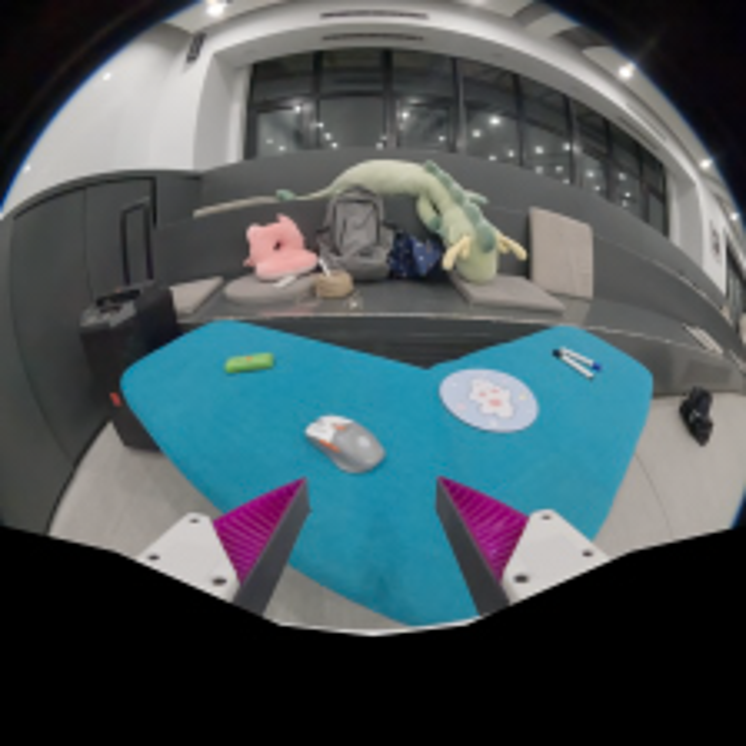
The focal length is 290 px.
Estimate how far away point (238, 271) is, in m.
1.36
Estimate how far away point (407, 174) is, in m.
1.15
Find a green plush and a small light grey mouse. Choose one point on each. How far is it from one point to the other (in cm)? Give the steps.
Green plush: at (447, 208), depth ≈ 111.5 cm
Small light grey mouse: at (348, 444), depth ≈ 39.3 cm
Offset across the image ≈ 90.1 cm
Depth offset = 111.5 - 39.3 = 72.2 cm
Total distance = sqrt(offset across the image^2 + depth offset^2) = sqrt(90.1^2 + 72.2^2) = 115.5 cm
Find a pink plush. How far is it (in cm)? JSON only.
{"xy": [274, 251], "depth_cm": 122.3}
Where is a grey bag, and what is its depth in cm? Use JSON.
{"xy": [354, 238], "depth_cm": 116.7}
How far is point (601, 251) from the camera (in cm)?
127.9
